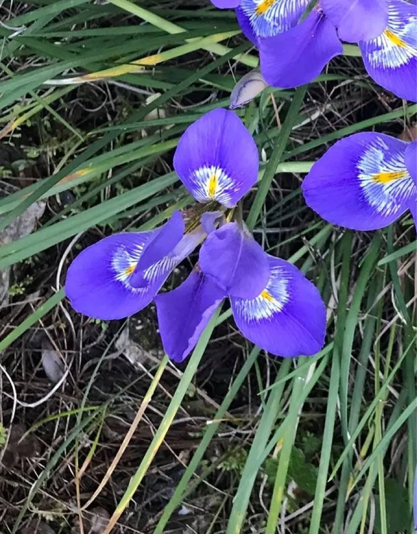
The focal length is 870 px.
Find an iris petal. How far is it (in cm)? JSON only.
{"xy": [120, 268], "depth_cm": 25.4}
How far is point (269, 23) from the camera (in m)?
0.249
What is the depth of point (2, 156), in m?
0.347
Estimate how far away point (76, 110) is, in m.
0.340
